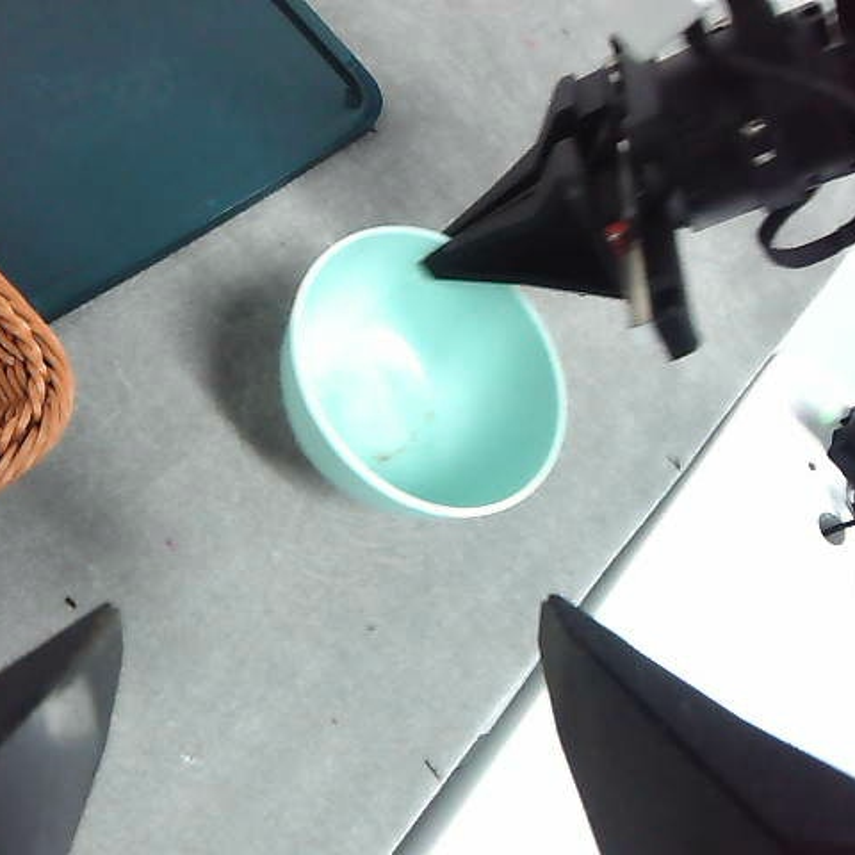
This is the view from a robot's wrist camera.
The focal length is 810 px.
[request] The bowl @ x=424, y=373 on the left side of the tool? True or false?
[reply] False
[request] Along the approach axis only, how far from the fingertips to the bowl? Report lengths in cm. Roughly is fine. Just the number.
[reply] 26
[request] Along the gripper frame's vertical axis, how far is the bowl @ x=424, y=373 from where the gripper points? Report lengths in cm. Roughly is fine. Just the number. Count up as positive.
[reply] -4
